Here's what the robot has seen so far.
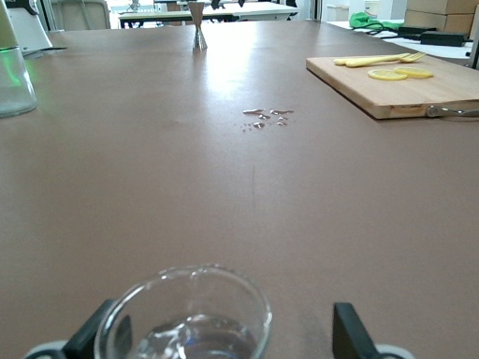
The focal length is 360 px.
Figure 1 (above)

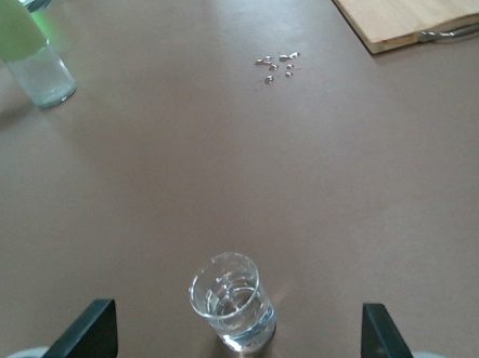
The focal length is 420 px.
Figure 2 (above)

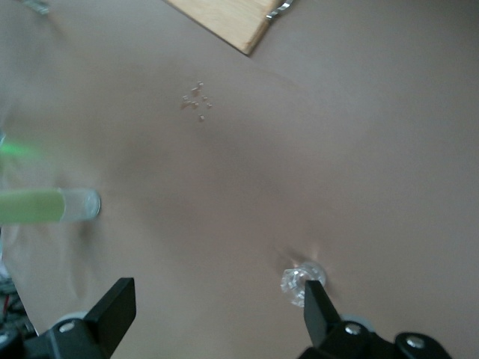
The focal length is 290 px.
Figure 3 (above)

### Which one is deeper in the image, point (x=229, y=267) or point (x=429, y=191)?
point (x=229, y=267)

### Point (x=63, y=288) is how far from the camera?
733 mm

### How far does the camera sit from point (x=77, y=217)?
643 mm

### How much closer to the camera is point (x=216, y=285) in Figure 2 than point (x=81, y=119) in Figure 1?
118 mm

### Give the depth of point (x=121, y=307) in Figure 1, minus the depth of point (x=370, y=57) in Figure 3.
-248 mm

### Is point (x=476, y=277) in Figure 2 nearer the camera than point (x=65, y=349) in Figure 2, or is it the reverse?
point (x=65, y=349) in Figure 2

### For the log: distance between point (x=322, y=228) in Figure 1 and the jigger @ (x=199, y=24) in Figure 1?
882 mm

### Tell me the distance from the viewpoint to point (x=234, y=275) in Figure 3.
488 mm

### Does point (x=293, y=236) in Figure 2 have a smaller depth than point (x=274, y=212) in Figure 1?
no

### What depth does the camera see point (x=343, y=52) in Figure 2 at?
543 mm

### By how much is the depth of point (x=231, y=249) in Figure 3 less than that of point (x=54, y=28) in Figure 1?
1114 mm

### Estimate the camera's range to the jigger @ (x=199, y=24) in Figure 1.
976 mm

